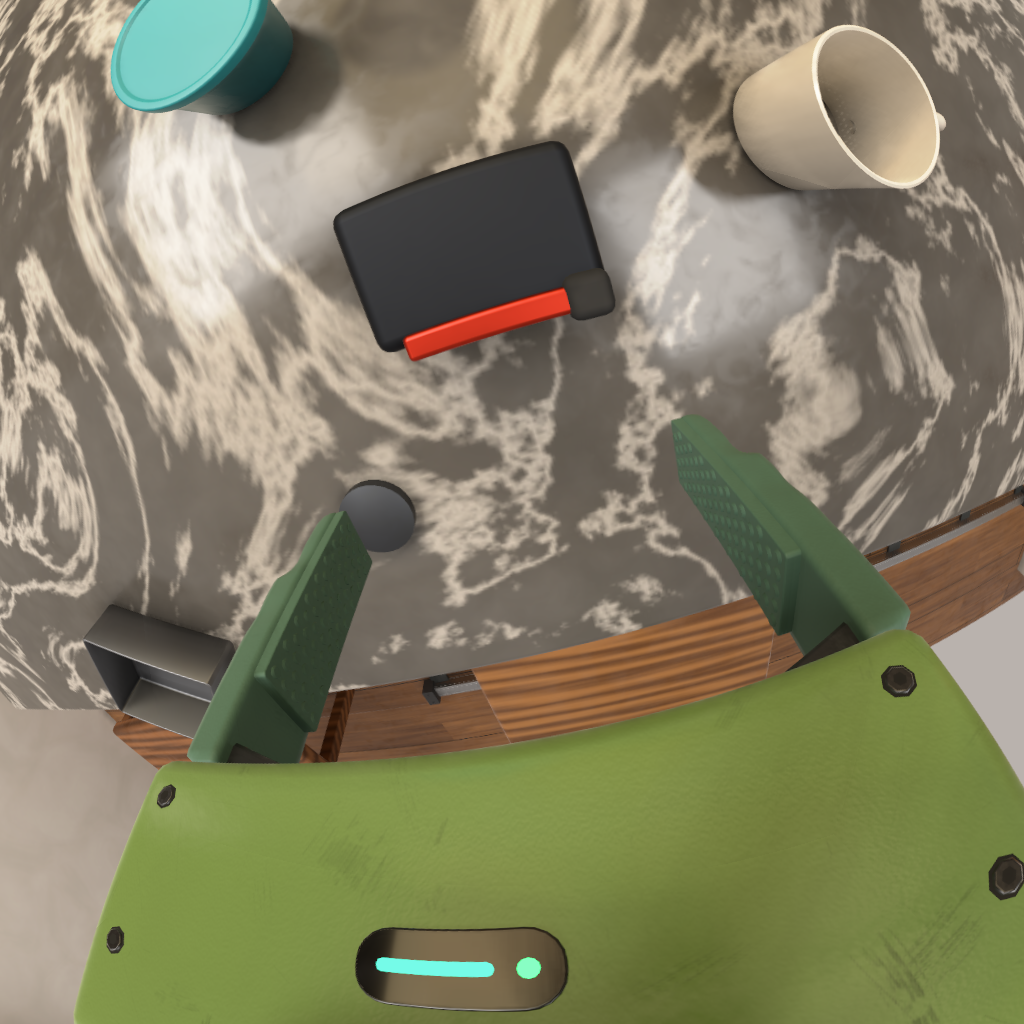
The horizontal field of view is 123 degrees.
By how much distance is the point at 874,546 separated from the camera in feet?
1.203

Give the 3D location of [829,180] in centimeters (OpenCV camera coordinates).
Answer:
(17.0, -17.8, 17.1)

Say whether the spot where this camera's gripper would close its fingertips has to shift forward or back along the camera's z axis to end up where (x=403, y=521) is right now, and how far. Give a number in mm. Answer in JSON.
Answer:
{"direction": "forward", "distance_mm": 182}

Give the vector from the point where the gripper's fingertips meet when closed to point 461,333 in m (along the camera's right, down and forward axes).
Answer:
(-0.024, -0.080, 0.070)

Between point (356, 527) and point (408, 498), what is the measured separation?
0.143 feet

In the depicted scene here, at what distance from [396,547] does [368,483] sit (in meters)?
0.053

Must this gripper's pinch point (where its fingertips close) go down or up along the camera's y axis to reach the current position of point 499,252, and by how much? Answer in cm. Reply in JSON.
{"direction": "up", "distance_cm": 11.5}

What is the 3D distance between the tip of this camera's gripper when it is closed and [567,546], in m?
0.215

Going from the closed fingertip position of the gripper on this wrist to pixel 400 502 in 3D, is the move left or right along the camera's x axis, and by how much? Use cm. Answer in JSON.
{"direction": "left", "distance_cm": 7.6}

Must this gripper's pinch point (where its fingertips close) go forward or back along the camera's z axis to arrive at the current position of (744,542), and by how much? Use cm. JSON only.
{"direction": "back", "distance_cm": 5.1}

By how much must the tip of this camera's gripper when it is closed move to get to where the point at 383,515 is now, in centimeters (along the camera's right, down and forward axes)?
(-8.9, 0.7, 17.7)

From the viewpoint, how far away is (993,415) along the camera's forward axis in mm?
294

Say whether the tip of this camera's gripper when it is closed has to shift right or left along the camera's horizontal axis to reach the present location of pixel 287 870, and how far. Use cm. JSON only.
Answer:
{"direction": "left", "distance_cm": 2.4}

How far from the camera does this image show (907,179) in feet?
0.461

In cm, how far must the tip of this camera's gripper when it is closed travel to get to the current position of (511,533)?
20.3

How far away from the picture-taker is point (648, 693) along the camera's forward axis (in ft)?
2.704

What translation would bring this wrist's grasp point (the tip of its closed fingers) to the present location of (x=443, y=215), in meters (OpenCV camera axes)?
(-0.031, -0.131, 0.043)

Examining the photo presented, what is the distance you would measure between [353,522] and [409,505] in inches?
1.70

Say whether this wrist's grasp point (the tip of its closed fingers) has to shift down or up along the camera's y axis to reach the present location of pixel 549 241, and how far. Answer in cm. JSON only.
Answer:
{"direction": "up", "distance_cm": 12.0}

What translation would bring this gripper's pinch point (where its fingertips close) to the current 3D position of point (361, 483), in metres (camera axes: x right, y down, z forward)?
(-0.104, -0.015, 0.174)
